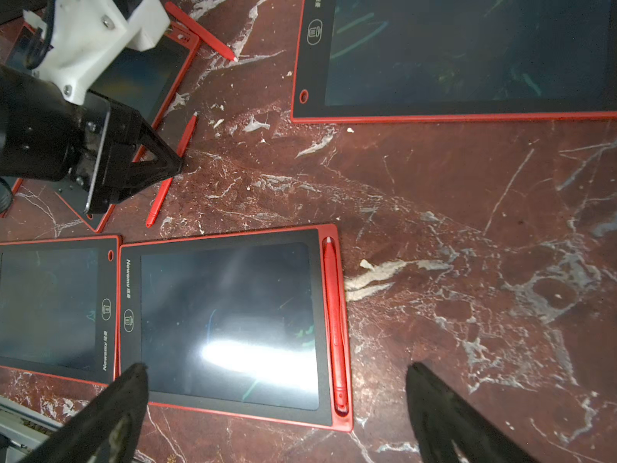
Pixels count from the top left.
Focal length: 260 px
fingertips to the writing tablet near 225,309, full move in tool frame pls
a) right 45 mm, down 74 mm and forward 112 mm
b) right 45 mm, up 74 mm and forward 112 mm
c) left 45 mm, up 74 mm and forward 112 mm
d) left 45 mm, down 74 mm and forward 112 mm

d

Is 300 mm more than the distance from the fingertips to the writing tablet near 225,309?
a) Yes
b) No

a

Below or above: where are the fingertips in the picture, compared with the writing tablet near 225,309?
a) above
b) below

b

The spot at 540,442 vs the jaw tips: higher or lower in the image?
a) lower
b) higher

a

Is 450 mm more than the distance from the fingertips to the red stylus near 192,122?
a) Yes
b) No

a

